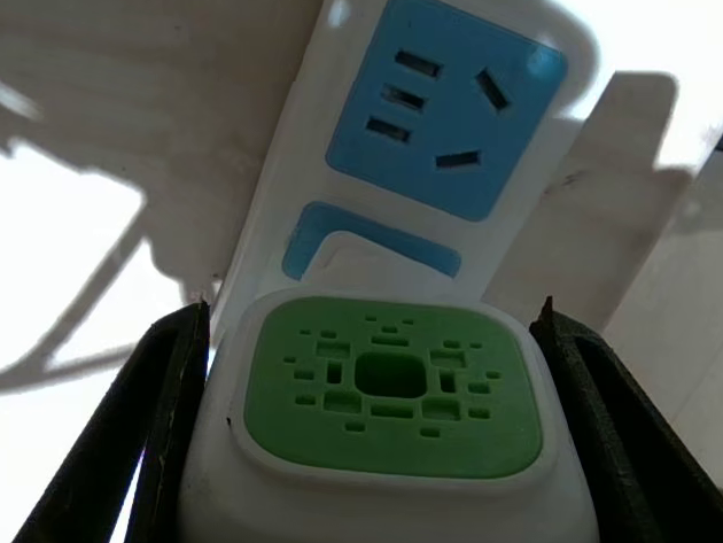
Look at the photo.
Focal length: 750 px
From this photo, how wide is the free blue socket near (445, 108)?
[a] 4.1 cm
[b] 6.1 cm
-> a
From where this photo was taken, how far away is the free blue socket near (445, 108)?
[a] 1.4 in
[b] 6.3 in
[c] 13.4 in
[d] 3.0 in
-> b
